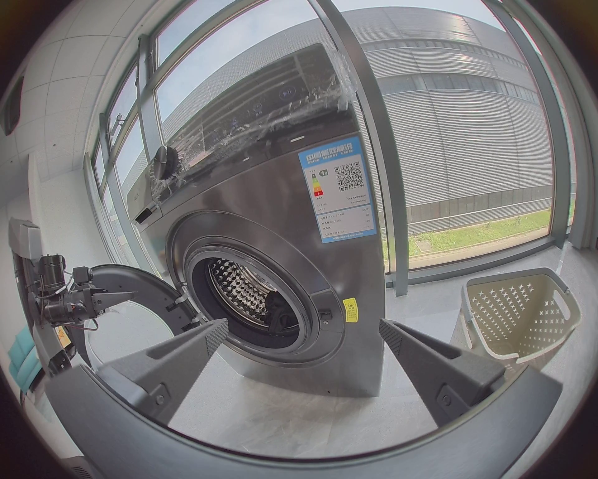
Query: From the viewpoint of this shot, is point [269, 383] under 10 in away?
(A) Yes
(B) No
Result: B
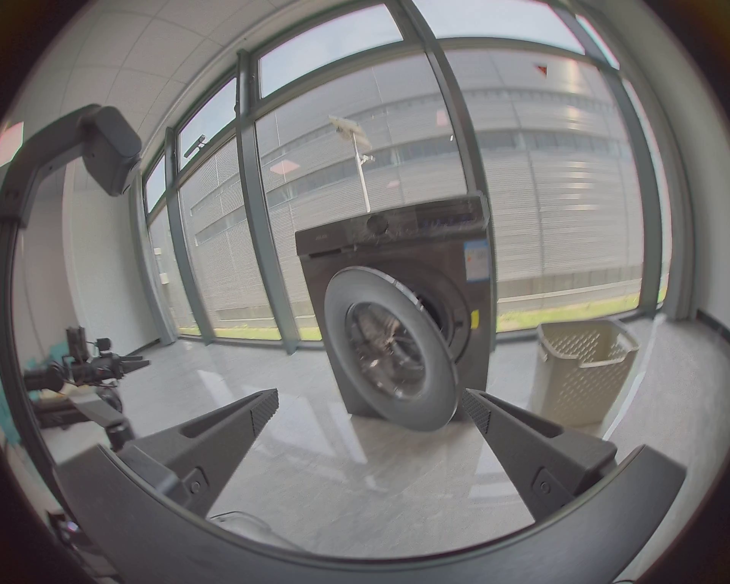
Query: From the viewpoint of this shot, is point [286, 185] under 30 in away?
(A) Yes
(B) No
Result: B
